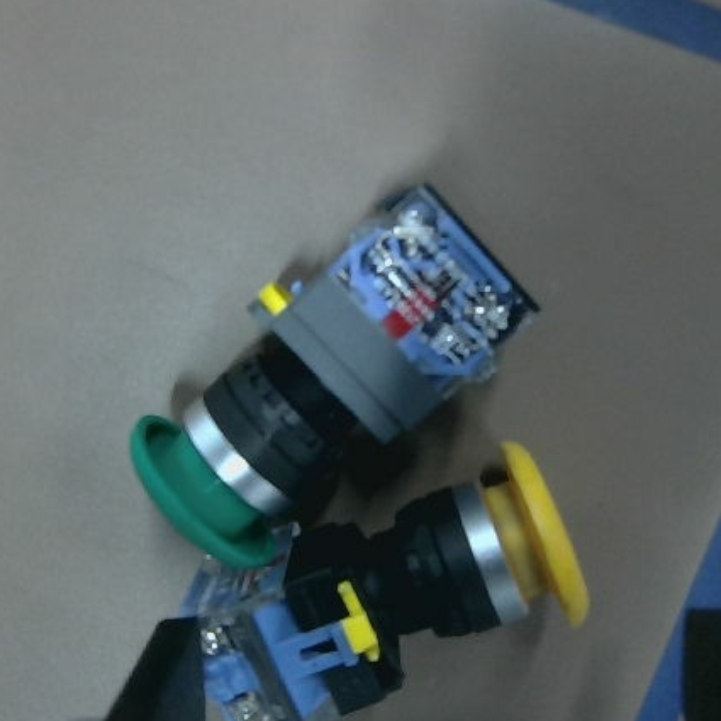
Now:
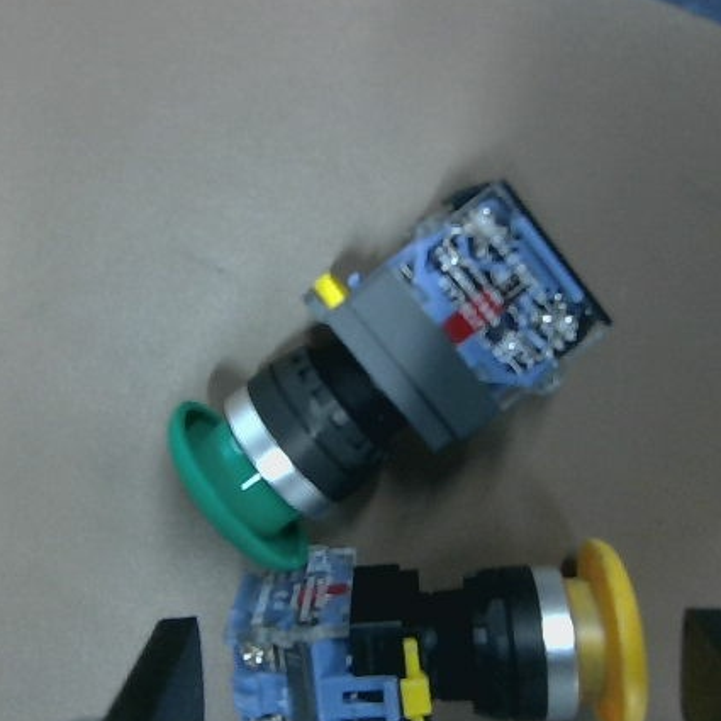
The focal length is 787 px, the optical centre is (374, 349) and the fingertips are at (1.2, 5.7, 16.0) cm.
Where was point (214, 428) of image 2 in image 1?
[175, 439]
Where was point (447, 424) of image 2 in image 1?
[394, 417]
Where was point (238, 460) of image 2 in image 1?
[199, 468]
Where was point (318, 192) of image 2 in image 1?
[260, 200]
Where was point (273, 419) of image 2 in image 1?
[229, 426]
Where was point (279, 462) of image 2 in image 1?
[237, 466]
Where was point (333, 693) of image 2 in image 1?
[291, 654]
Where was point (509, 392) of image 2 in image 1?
[450, 382]
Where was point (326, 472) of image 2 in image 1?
[283, 471]
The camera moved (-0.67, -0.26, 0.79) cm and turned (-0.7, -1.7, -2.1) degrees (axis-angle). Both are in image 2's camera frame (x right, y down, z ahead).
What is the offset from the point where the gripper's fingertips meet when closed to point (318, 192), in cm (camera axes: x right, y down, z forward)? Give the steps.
Match in image 1: (260, 200)
Lens distortion: small
Corrected for the turn = (260, 200) rotated by (0.7, 1.7, 2.1) degrees = (289, 187)
Shift in x = 289 - 318 = -29 px
Pixels from centre = 289 - 374 = -85 px
Depth = (focal length · move right - pixels from centre · move ahead) / shift = (787 · (-0.67) - (-85) · 0.79) / (-29) = (-527.29 - (-67.15)) / (-29) = -460.14 / (-29) = 15.9 cm
Right of the camera = (x - centre x) · depth / focal length = (318 - 374) · 15.9 / 787 = -1.1 cm
Down from the camera = (y - centre y) · depth / focal length = (192 - 349) · 15.9 / 787 = -3.2 cm
From the fingertips = (right, down, depth) - fingertips = (-1.1, -3.2, 15.9) - (1.2, 5.7, 16.0) = (-2.3, -8.9, -0.1) cm
Between the fingers? no
